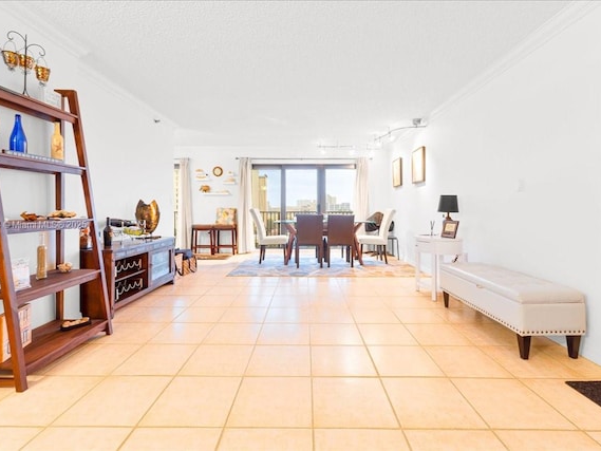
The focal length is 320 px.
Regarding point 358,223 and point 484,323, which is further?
point 358,223

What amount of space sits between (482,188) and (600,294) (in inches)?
64.1

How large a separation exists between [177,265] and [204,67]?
9.41 feet

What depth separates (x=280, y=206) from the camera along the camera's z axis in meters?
8.00

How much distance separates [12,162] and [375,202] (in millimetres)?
7006

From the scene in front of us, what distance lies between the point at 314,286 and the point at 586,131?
3.00m

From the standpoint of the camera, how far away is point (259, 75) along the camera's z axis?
3.42 m

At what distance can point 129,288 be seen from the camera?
3.44m

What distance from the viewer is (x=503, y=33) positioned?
2.63 metres

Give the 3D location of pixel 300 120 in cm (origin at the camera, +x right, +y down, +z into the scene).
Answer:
(-1, -171, 522)

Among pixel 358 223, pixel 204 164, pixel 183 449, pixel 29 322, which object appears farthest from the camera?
pixel 204 164

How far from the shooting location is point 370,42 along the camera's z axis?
2776 millimetres

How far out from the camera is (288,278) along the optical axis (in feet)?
15.5

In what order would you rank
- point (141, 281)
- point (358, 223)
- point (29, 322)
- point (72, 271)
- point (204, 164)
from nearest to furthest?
point (29, 322) → point (72, 271) → point (141, 281) → point (358, 223) → point (204, 164)

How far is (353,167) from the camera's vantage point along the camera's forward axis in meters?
7.89

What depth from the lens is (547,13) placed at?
2.36 m

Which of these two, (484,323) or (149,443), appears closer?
(149,443)

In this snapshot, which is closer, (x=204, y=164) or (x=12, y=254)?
(x=12, y=254)

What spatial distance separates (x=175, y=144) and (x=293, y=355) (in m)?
6.14

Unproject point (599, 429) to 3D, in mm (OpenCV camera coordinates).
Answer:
(1324, 906, 1461)

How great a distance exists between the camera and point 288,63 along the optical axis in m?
3.15

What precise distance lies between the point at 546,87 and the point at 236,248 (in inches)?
242

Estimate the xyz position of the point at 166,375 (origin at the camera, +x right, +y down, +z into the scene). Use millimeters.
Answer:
(-802, 895, 1878)
